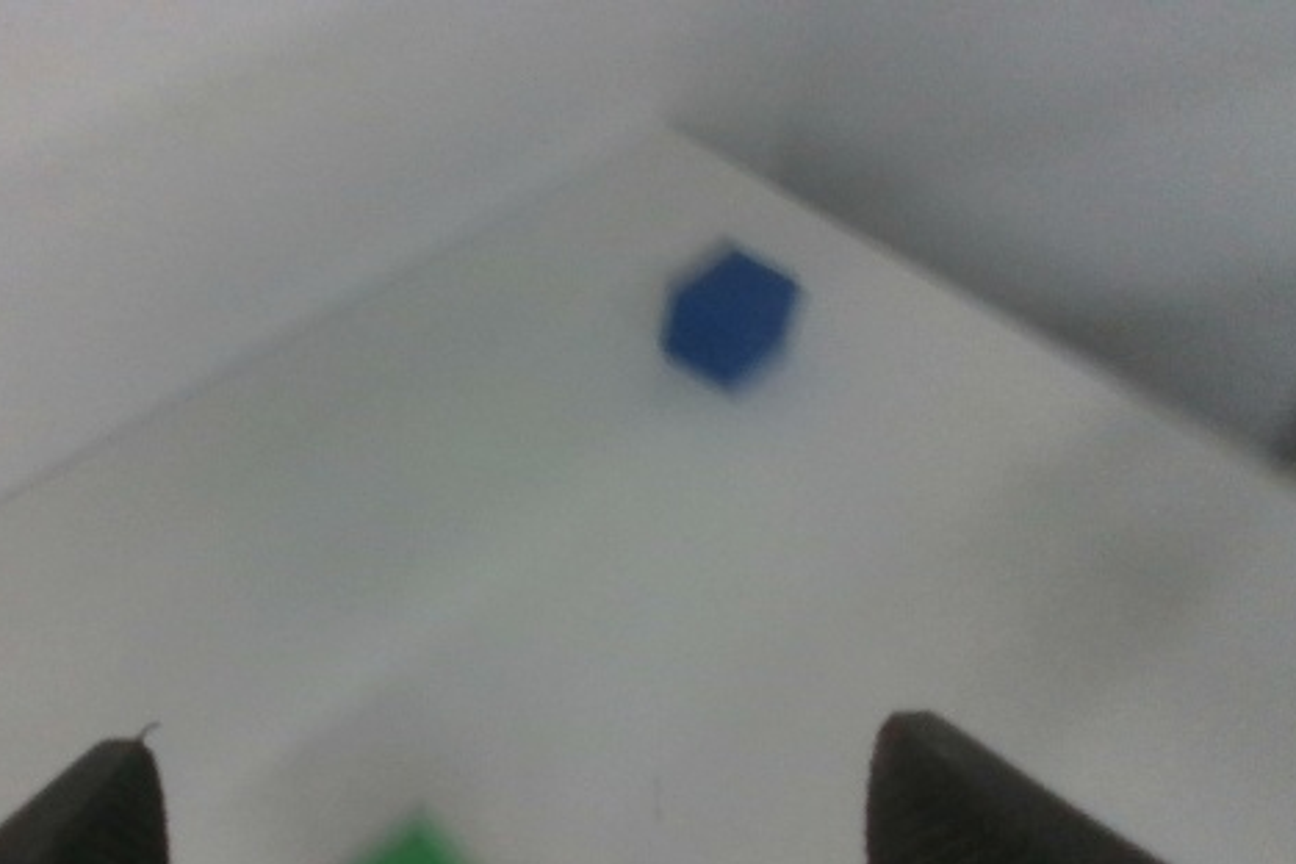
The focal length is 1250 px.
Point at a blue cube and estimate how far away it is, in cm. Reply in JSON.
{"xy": [735, 303], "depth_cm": 65.6}
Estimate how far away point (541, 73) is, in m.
0.75
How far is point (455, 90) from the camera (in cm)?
70.9
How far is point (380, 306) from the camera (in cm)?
75.5
